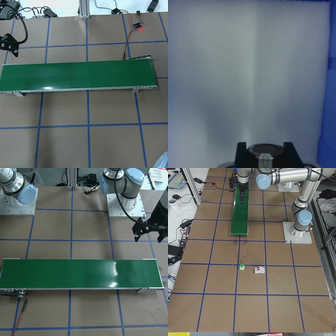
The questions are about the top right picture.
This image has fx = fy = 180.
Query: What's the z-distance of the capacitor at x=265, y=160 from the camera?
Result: 12.4 centimetres
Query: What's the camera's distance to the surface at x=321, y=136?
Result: 21.8 centimetres
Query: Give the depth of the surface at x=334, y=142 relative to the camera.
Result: 19.2 centimetres
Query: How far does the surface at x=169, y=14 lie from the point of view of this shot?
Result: 20.0 centimetres
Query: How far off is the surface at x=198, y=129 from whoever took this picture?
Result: 22.0 centimetres
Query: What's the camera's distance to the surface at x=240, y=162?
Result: 12.1 centimetres
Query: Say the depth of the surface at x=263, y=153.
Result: 13.3 centimetres
